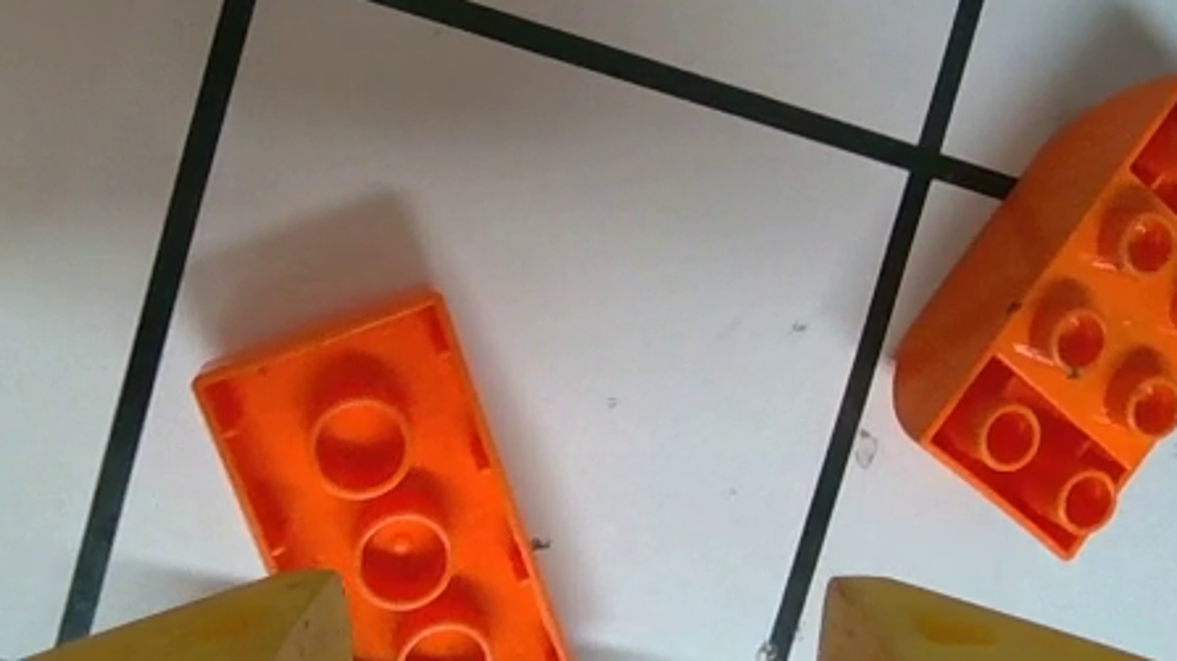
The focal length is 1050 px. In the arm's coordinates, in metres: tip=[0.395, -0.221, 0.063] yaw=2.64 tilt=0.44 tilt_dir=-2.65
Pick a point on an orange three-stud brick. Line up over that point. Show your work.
Orange three-stud brick: pixel (396, 541)
Where the gripper would land: (497, 478)
Error right in the picture ≈ -0.013 m
Error up in the picture ≈ -0.007 m
Picture right, in the arm's axes = (cos(yaw), sin(yaw)) = (cos(2.64), sin(2.64)) = (-0.877, 0.481)
Picture up, in the arm's axes = (-sin(yaw), cos(yaw)) = (-0.481, -0.877)
Move = error right × picture right + error up × picture up = -0.013 × (-0.877, 0.481) + (-0.007) × (-0.481, -0.877) = (0.015, 0.000) m
New position = tip + move = (0.395, -0.221) + (0.015, 0.000) = (0.410, -0.221) m
Length of the move = √(0.015² + 0.000²) = 0.015 m
Lined up already (within 0.02 m)? 0.015 < 0.02, so yes
